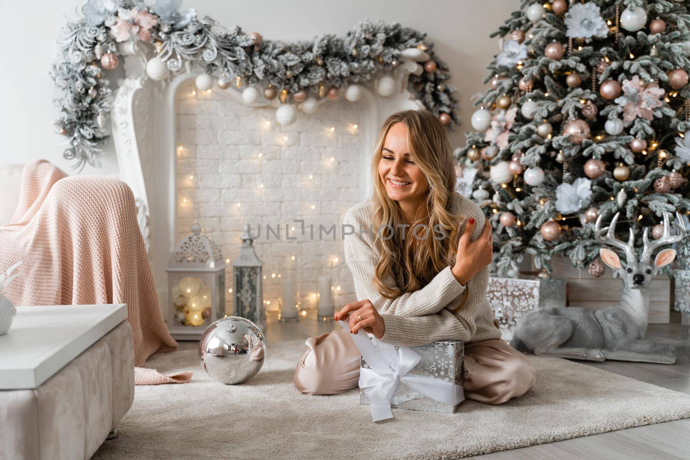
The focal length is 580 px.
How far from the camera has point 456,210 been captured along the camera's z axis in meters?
1.85

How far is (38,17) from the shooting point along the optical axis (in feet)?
10.2

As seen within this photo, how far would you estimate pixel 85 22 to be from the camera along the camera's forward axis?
301 cm

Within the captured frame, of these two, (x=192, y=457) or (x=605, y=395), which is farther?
(x=605, y=395)

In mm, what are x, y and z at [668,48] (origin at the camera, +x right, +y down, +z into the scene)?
(1589, -891, 2871)

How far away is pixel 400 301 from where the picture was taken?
1.76 meters

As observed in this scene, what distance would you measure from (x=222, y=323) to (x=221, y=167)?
1.65 meters

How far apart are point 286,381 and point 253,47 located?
1935 millimetres

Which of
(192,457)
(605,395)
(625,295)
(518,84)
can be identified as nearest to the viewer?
(192,457)

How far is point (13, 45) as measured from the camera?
121 inches

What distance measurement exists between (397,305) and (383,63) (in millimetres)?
2097

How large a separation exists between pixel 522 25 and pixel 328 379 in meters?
2.30

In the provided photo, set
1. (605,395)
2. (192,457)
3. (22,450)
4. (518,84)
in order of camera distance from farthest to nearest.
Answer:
(518,84) > (605,395) > (192,457) > (22,450)

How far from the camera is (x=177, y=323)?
2928 millimetres

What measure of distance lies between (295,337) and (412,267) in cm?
124

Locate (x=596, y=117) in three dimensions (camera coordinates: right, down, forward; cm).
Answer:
(131, -59, 303)

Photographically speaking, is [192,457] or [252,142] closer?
[192,457]

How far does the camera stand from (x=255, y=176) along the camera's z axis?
358 centimetres

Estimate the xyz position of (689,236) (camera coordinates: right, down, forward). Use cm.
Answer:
(153, 3, 260)

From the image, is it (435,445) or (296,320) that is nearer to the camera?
(435,445)

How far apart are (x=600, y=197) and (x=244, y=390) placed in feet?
6.45

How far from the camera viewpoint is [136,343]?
2.35 m

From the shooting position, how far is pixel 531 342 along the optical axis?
248cm
